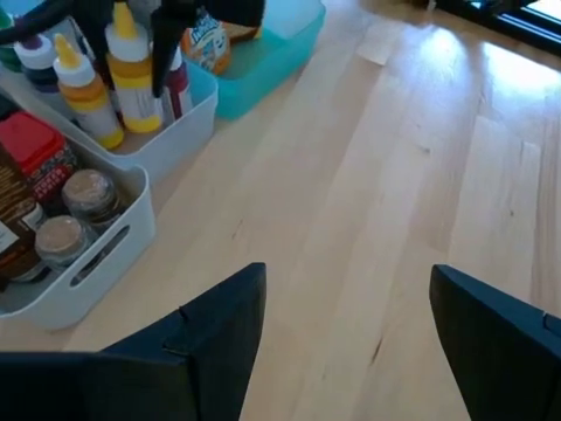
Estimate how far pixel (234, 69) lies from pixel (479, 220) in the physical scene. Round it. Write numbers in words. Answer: Fourteen inches
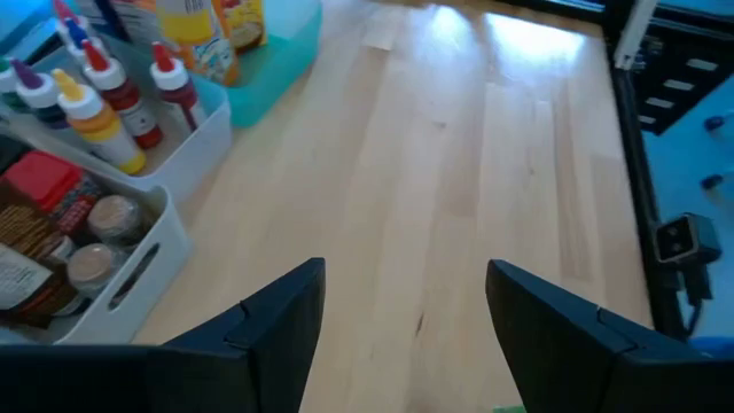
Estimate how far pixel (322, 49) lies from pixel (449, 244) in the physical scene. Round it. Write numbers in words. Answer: Thirteen inches
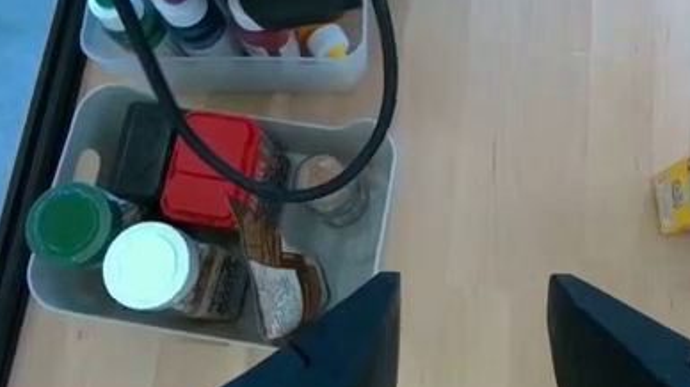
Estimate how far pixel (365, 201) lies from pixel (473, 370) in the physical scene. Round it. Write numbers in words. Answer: Five inches
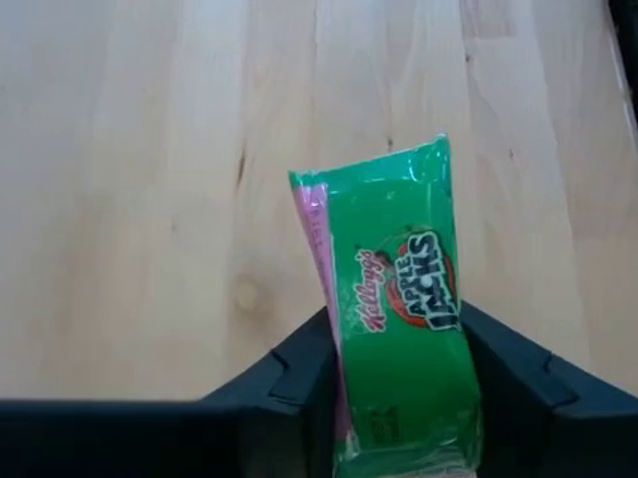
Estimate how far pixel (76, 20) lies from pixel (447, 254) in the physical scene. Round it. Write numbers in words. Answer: Thirteen inches
